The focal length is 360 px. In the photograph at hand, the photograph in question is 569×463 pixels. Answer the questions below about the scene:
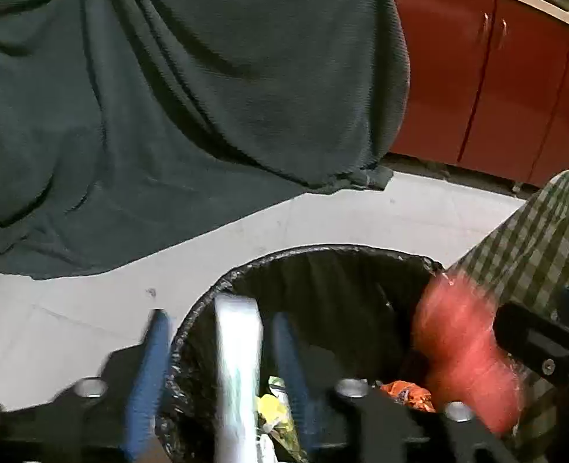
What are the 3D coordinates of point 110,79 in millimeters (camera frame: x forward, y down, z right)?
(1023, -511, -559)

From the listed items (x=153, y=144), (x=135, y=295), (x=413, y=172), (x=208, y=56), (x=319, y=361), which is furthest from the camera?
(x=413, y=172)

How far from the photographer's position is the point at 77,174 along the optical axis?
3.376 feet

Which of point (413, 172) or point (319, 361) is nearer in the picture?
point (319, 361)

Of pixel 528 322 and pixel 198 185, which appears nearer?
pixel 528 322

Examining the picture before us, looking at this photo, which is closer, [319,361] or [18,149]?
[319,361]

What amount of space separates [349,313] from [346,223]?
2.642 ft

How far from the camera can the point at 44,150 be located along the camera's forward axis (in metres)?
0.946

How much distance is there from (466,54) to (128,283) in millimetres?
1211

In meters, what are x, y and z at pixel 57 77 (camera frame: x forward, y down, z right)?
(0.955, -0.525, -0.736)

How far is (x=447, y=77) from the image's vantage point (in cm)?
101.9

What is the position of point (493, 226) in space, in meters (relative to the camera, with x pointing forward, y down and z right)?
(1.132, -0.018, 0.749)

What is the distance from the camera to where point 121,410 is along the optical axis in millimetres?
65

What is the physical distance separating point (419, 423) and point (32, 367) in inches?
34.19

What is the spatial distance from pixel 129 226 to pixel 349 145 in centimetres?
74.8

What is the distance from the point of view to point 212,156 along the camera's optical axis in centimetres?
122.6

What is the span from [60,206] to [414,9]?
4.186 ft

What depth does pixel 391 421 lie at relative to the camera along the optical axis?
0.068 m

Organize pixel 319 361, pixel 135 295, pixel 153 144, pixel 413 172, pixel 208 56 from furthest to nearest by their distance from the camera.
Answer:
pixel 413 172 → pixel 153 144 → pixel 208 56 → pixel 135 295 → pixel 319 361

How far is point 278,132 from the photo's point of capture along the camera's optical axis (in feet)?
3.819

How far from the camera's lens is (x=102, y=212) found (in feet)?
3.361

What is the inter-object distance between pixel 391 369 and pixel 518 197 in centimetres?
136.2

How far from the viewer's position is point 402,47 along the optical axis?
0.950m
